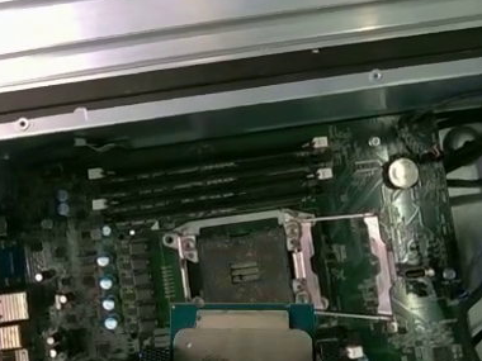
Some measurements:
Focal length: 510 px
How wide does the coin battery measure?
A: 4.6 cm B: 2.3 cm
B
